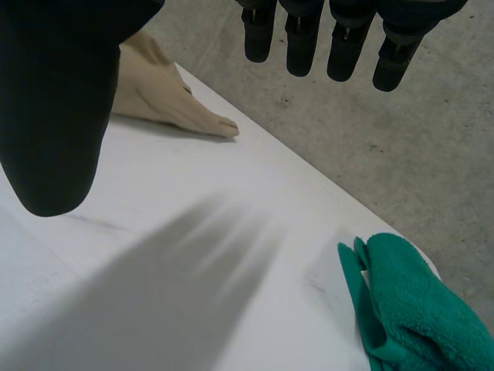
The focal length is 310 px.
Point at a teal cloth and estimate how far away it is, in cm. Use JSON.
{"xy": [415, 325], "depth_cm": 23.8}
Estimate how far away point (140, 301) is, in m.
0.190
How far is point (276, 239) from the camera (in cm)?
32.8
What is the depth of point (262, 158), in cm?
50.6
